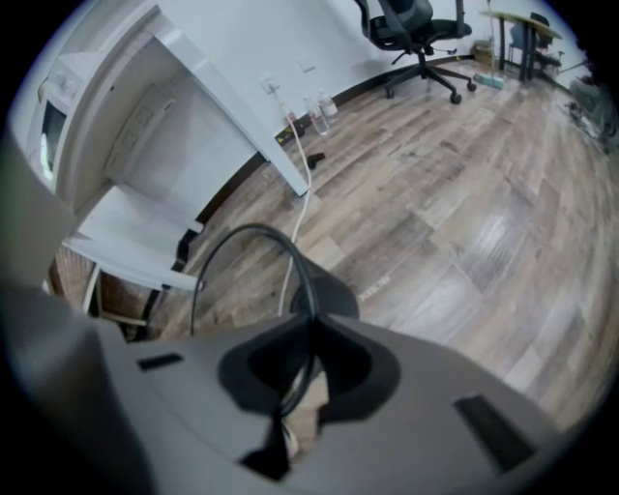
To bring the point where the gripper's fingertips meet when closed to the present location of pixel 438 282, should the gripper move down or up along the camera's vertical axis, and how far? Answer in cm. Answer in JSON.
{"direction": "down", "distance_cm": 3.2}

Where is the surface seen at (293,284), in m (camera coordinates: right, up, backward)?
(-0.057, -0.123, -0.432)

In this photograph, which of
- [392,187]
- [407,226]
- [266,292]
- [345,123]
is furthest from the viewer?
[345,123]

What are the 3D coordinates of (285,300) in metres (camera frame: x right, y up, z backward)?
(-0.080, -0.169, -0.420)

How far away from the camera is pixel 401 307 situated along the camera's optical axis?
0.277 metres

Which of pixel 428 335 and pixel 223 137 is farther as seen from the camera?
pixel 223 137

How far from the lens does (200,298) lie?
0.642 m

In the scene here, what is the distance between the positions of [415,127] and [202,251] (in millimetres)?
1334

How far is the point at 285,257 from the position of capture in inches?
19.04

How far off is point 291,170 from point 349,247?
12.43 inches

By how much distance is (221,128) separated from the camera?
0.620 m

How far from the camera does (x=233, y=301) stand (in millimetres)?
519

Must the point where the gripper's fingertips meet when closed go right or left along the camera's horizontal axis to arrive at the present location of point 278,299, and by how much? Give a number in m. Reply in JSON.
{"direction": "left", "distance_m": 0.100}

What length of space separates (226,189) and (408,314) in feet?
3.768

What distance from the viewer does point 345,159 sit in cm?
54.1

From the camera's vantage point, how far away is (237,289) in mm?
532

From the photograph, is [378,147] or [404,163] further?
[378,147]

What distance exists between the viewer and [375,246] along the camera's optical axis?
359 mm

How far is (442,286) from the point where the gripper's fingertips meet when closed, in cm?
33.0

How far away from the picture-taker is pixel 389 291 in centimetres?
30.4

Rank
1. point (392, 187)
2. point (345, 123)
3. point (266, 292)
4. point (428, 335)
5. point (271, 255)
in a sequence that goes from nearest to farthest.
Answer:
point (428, 335)
point (392, 187)
point (266, 292)
point (271, 255)
point (345, 123)

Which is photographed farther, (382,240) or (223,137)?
(223,137)

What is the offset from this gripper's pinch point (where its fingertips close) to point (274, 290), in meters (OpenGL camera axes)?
(-0.117, -0.097, -0.346)

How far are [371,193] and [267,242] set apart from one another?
1.354 ft

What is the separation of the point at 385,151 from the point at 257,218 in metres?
0.610

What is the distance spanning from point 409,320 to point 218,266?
31.46 inches

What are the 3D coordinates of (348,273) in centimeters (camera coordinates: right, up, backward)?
(9.4, -7.4, -36.6)
